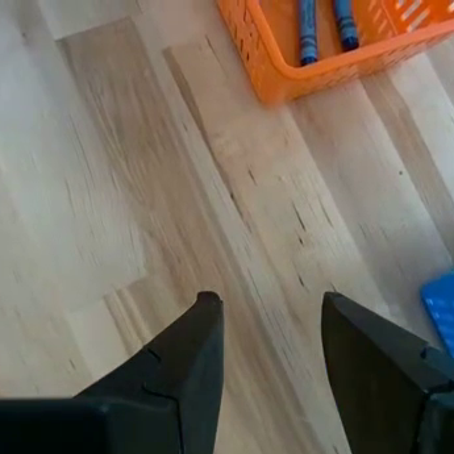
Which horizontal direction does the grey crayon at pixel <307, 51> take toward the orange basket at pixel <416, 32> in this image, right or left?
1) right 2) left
1)
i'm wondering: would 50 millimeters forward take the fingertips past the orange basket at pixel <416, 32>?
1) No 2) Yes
1)
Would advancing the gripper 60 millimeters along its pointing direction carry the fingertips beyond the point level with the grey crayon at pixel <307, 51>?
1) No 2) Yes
1)
